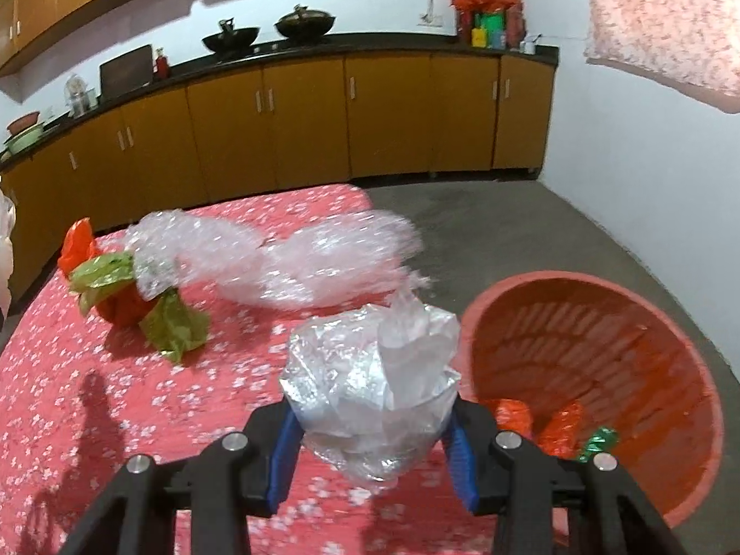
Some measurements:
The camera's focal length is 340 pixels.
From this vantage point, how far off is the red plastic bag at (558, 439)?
Approx. 14.0 inches.
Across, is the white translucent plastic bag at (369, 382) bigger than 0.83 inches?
Yep.
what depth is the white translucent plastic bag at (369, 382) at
Approx. 3.4 inches.
